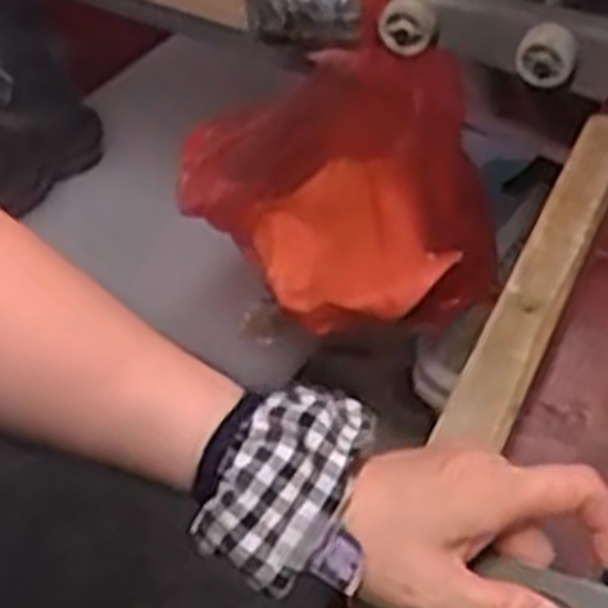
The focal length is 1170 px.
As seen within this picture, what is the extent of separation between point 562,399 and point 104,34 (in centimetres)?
125.5

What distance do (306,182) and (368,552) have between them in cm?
69.9

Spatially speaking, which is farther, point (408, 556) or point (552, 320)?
point (552, 320)

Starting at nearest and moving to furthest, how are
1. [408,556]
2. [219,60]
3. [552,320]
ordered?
[408,556]
[552,320]
[219,60]

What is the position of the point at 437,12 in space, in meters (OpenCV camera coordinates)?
(0.099, -0.213, 0.873)

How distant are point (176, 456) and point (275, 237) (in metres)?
0.675

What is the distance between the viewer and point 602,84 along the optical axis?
0.854 meters

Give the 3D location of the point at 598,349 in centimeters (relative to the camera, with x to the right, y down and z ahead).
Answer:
(15.3, 2.3, 60.4)

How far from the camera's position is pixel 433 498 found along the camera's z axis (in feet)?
1.475

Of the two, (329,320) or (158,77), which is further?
(158,77)

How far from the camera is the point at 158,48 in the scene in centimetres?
164.4

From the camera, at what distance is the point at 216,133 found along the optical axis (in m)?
1.116

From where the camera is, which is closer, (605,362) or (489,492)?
(489,492)

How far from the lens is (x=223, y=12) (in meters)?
1.143

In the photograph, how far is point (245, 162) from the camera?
112.9 cm

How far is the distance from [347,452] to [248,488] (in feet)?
0.133

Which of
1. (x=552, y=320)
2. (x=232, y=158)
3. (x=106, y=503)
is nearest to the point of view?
(x=552, y=320)

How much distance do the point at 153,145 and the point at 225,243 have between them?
17.2 cm

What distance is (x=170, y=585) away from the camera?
1340mm

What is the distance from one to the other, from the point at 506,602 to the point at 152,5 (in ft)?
2.894

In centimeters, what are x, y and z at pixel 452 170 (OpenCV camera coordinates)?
(13.9, -12.4, 109.3)

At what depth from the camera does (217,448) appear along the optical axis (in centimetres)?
46.2

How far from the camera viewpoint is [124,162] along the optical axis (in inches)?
67.02
